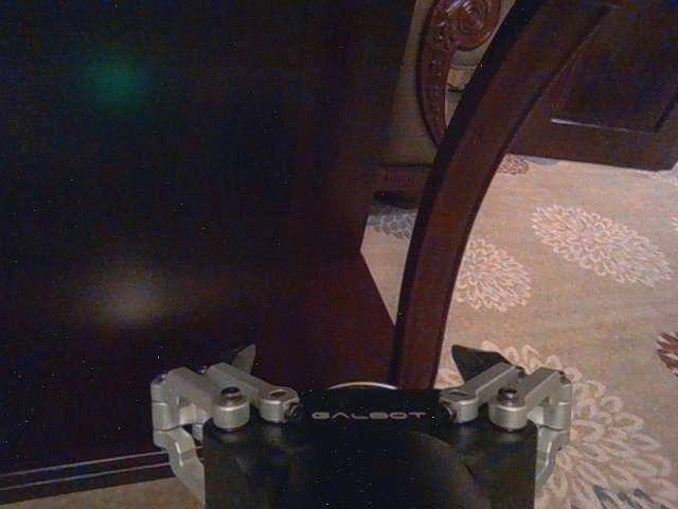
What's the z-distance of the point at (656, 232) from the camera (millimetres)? 1467
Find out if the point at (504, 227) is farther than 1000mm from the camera yes
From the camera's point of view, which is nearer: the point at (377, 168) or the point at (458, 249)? point at (458, 249)
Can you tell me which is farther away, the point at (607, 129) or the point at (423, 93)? point at (607, 129)
